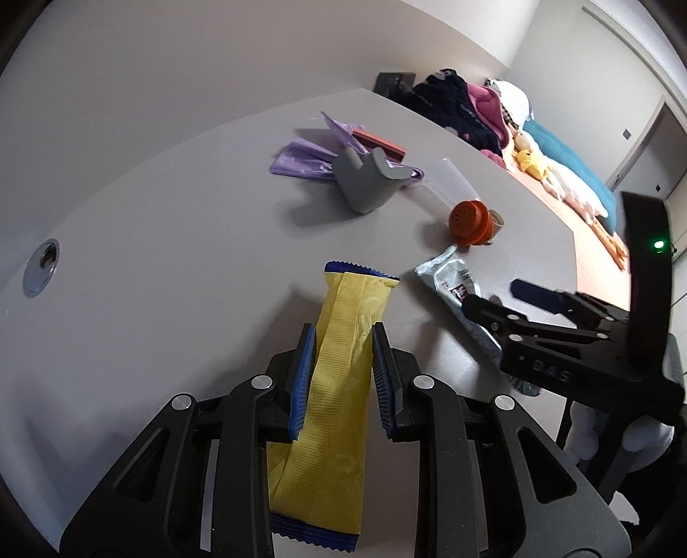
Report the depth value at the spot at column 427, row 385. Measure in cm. 7 cm
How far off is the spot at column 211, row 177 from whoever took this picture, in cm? 21 cm
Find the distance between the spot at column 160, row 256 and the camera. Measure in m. 0.16 m
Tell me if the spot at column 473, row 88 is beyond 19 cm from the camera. yes
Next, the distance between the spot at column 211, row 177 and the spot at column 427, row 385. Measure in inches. 9 in
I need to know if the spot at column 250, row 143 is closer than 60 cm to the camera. yes
